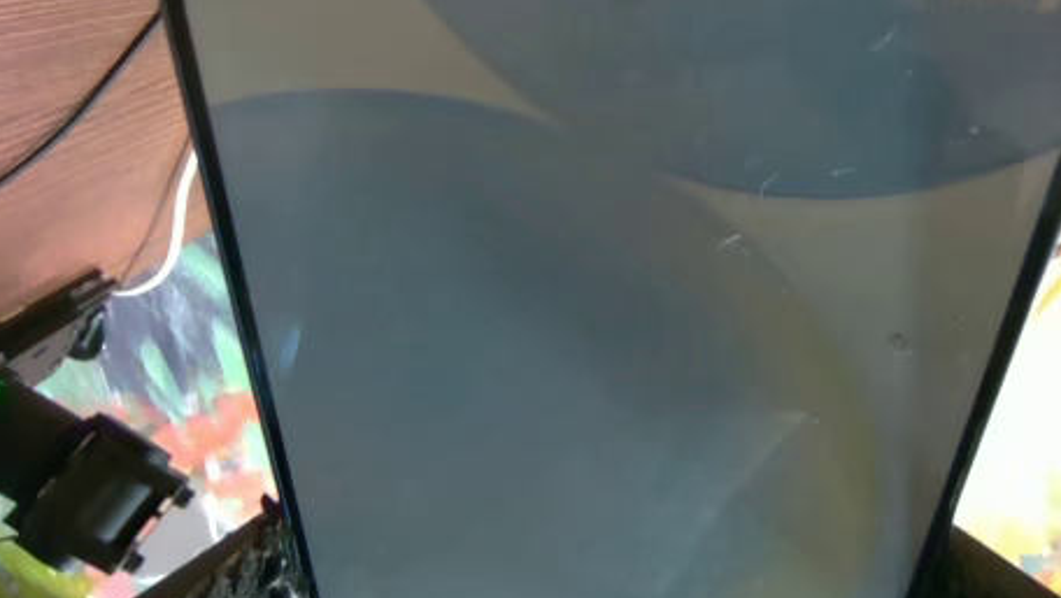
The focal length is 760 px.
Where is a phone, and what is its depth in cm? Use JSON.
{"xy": [643, 140], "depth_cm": 6.7}
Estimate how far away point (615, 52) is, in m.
0.064
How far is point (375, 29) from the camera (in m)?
0.064
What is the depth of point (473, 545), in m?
0.091
